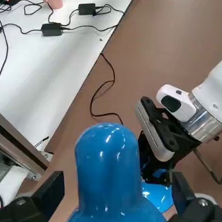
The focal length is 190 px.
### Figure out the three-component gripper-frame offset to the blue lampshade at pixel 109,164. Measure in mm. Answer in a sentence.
Move the gripper 6 mm to the left, 17 mm up and 19 mm back.

